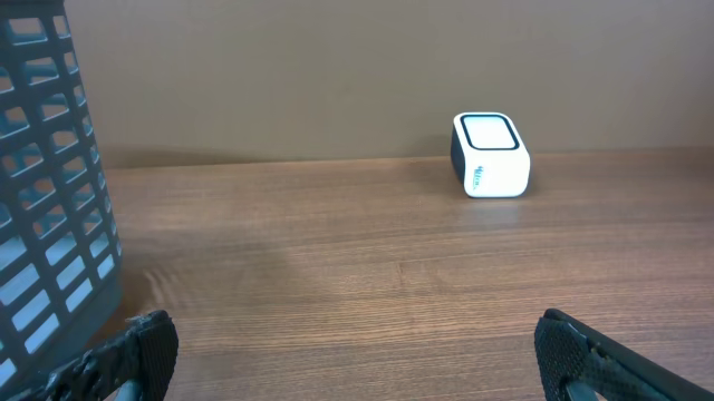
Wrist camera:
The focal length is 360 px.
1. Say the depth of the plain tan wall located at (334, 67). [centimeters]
approximately 55.4 cm
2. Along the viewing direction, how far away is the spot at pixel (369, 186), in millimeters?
approximately 541 mm
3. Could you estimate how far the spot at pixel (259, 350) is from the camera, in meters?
approximately 0.296 m
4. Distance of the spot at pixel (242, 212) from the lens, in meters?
approximately 0.480 m
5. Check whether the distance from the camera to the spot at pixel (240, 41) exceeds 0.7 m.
nope
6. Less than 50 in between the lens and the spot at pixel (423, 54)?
yep
